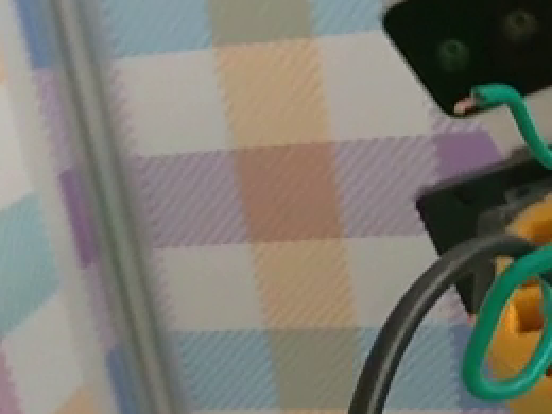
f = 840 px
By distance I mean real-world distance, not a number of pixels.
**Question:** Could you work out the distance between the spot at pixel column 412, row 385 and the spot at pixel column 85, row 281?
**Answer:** 12.2 inches

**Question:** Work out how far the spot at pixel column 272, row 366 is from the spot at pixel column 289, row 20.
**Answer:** 12.8 inches

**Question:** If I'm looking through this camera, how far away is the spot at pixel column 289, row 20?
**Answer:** 26.7 inches

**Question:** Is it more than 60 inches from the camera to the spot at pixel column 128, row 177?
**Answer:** No

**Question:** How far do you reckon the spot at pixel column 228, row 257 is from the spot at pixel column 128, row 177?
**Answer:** 4.5 inches

